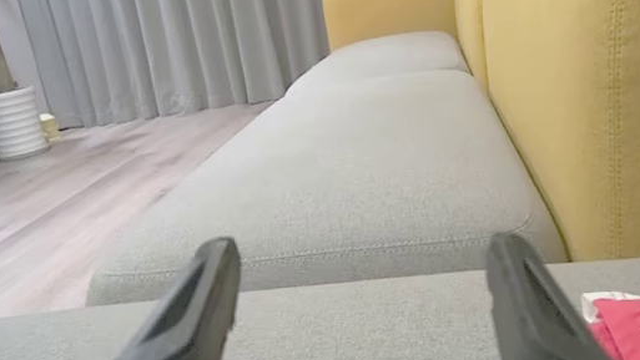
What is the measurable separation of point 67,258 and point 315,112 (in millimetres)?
964

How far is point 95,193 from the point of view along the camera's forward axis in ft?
8.107

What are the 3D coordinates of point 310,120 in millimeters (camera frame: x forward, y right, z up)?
(1188, -18, 114)

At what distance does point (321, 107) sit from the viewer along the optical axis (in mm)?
1275

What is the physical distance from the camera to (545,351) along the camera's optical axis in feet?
0.257

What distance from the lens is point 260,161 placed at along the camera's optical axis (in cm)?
94.9

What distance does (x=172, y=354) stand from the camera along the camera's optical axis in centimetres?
8.4

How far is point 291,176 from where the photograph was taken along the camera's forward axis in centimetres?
83.1

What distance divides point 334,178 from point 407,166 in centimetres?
9.7

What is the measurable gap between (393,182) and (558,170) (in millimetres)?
193

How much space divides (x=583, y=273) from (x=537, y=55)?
412mm

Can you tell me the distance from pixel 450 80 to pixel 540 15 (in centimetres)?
68.8

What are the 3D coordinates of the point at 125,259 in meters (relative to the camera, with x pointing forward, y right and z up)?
(0.734, -0.228, -0.095)

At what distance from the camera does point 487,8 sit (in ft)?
4.637

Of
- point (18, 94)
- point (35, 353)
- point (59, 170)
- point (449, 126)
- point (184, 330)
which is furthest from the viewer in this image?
point (18, 94)

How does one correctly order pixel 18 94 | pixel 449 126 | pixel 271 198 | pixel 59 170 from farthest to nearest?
pixel 18 94 → pixel 59 170 → pixel 449 126 → pixel 271 198

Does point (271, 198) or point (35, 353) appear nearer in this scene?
point (35, 353)

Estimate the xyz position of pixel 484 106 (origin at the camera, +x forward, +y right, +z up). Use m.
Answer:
(1.191, 0.322, 0.143)

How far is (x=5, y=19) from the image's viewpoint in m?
3.874

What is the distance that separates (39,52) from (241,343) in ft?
13.878

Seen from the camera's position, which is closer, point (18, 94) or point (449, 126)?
point (449, 126)

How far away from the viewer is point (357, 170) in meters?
0.812

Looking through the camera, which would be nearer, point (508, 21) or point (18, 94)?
point (508, 21)
